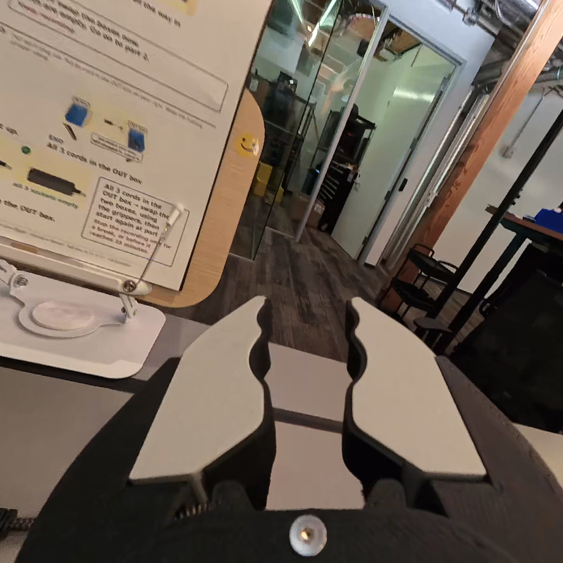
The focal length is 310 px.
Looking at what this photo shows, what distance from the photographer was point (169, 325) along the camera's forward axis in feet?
1.689

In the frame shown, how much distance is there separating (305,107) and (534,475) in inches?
189.00

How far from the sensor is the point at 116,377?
0.384m

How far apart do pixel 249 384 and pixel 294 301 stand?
242.5 centimetres

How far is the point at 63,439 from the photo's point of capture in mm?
303

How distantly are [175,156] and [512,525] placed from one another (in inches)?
14.05

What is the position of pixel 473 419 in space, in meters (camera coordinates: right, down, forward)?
(0.046, 0.033, 0.067)

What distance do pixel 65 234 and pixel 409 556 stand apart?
36.1 cm

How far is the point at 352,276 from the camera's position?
11.988 ft

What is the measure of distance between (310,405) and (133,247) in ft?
1.039

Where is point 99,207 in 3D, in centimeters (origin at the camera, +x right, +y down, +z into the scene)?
(-16.8, -6.6, 32.6)

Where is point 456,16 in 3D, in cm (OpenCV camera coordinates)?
(175.8, -257.8, 325.2)

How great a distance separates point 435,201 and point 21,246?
296.6cm

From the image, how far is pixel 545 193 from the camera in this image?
4.531 metres

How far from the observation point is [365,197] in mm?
4498

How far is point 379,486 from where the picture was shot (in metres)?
0.054

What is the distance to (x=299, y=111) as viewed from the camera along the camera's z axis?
14.207ft

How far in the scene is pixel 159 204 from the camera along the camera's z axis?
334 millimetres
